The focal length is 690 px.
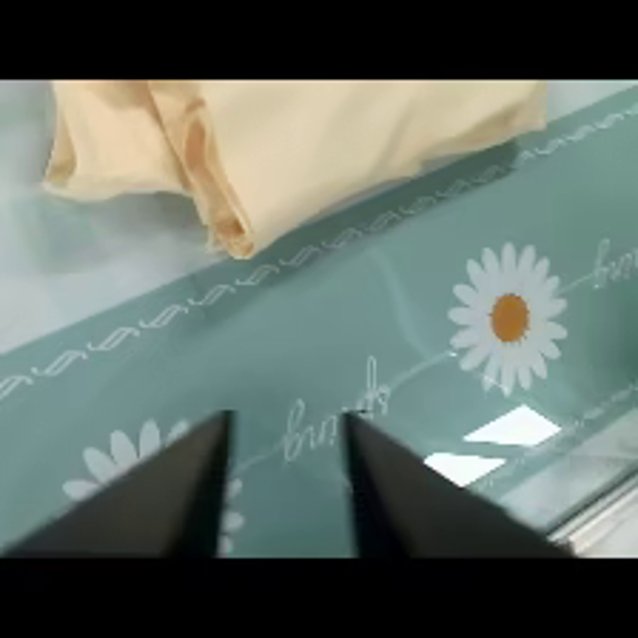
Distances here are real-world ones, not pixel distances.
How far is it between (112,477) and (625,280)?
0.464 m

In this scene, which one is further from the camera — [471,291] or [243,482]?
[471,291]

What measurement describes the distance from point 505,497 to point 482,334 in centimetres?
13.7

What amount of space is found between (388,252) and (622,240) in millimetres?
240

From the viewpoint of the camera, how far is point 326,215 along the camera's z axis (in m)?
0.484

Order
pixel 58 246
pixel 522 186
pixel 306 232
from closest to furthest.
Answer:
pixel 58 246 < pixel 306 232 < pixel 522 186

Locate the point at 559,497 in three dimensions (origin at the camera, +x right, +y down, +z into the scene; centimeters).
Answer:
(22.5, 14.3, 58.6)

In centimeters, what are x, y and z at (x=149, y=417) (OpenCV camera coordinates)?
(-9.4, 5.6, 43.6)

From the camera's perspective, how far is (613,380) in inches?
23.86

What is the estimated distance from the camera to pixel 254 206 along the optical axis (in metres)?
0.414

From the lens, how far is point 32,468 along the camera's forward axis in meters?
0.408

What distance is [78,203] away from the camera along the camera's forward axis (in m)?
0.416

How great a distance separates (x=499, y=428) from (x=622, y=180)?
0.812 ft

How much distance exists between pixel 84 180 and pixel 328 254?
172mm

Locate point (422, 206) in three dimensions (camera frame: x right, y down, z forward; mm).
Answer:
(95, -93, 518)

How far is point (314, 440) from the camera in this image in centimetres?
48.6

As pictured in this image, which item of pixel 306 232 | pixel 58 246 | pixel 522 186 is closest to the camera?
pixel 58 246

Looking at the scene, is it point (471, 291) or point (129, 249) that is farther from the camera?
point (471, 291)

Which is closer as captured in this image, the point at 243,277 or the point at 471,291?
the point at 243,277

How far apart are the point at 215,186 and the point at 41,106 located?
0.113 metres

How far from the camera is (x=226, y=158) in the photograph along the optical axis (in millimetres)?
406

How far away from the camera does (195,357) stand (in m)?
0.448

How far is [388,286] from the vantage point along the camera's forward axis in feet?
1.664
